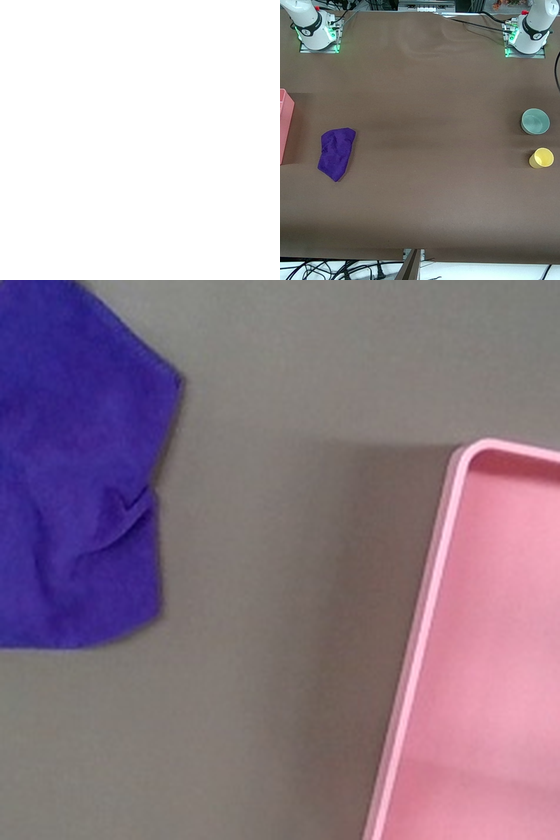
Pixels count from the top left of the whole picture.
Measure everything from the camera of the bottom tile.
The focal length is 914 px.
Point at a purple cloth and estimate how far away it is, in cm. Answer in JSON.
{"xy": [48, 464], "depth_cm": 52.7}
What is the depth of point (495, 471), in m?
0.525
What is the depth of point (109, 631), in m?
0.557
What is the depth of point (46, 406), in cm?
52.2
